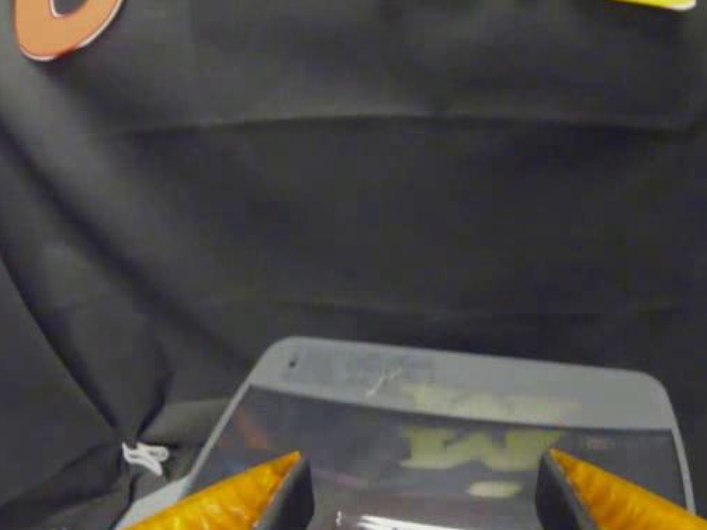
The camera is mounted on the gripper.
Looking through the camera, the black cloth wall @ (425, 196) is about 57.6 centimeters away.
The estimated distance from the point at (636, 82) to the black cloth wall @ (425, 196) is 31.8 centimeters.
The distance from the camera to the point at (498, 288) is 65.1 centimeters.
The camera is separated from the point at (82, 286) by 79.3 centimeters.
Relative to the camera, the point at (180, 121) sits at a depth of 57.1 centimeters.
